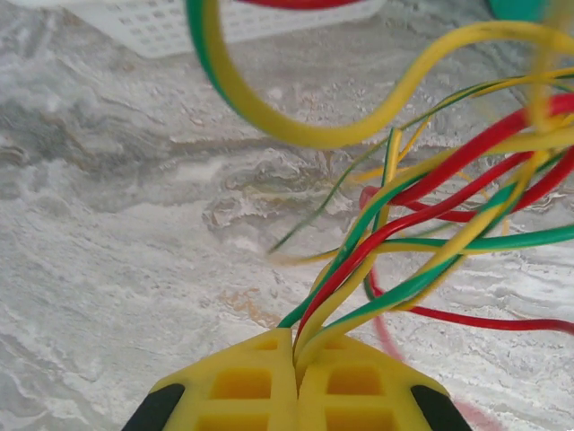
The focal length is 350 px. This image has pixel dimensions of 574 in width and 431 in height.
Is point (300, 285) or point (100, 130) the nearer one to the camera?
point (300, 285)

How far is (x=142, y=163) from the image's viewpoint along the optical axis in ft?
0.855

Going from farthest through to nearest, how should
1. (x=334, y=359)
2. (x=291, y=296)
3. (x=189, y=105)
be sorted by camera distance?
(x=189, y=105)
(x=291, y=296)
(x=334, y=359)

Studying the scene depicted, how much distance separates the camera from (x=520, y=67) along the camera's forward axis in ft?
0.844

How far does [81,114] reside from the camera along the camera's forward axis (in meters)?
0.272

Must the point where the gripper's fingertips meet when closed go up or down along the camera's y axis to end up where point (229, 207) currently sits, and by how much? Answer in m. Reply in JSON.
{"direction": "up", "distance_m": 0.041}

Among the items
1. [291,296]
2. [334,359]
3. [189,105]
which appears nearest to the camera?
[334,359]

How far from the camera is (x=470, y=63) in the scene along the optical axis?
0.260m

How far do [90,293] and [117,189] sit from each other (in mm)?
75

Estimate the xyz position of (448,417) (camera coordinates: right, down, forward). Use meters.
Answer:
(0.025, 0.031, 0.054)

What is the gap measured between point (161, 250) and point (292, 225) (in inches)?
3.68

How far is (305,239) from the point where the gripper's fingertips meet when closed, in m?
0.150

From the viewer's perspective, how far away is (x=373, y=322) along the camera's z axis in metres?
0.228

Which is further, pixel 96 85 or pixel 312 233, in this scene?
pixel 96 85

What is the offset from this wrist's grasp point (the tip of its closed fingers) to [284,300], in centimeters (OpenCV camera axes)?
(-0.6, 2.1, 14.2)

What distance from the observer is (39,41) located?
289 millimetres

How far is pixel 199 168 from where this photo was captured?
0.257 metres

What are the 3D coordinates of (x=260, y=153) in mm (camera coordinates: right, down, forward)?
(-22, -46, 256)

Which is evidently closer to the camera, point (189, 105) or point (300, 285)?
point (300, 285)

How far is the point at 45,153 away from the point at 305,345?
28.1 centimetres

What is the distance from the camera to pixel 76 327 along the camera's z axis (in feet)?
0.786

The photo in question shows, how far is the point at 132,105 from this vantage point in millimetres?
271

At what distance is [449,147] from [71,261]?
28.1 centimetres

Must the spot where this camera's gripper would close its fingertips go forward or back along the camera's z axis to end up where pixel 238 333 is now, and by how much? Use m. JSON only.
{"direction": "forward", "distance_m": 0.139}

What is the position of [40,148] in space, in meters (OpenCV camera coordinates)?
(-0.193, -0.052, 0.269)

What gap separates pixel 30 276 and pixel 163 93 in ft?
0.541

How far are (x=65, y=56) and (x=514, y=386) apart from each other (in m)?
0.405
